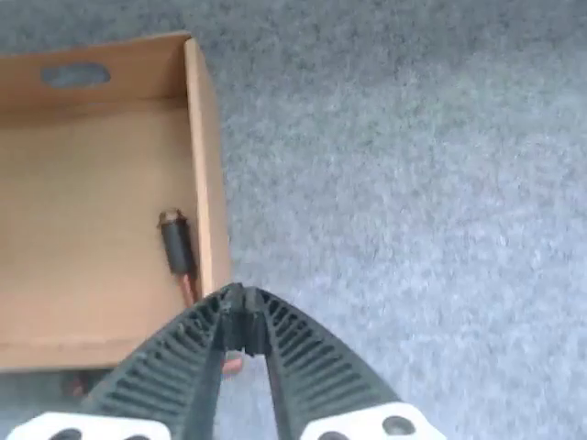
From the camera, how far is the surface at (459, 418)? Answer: Approx. 27.1 cm
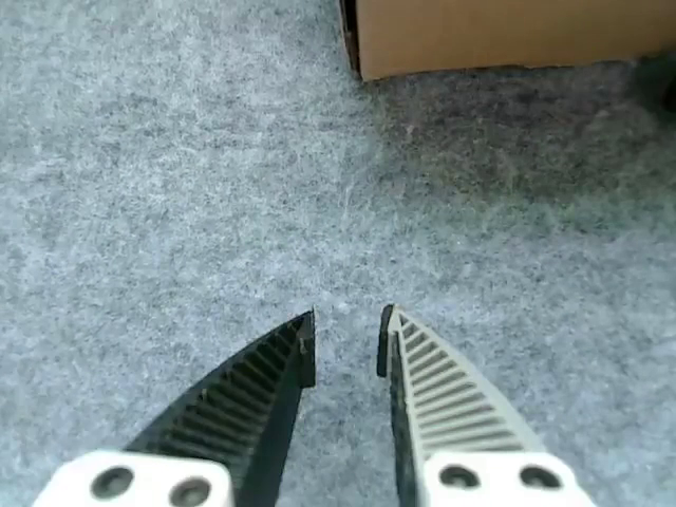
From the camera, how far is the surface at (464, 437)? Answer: Approx. 7.6 cm
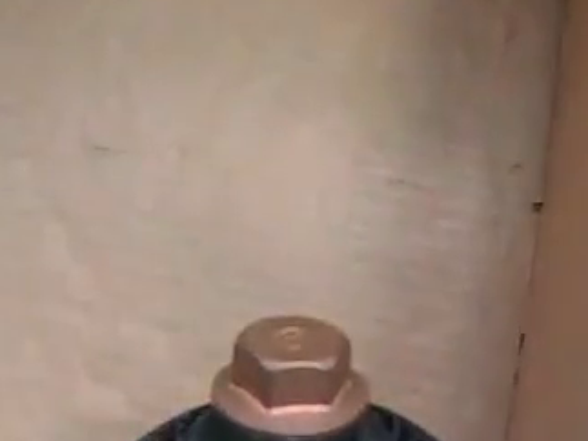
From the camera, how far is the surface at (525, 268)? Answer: Approx. 16.0 cm
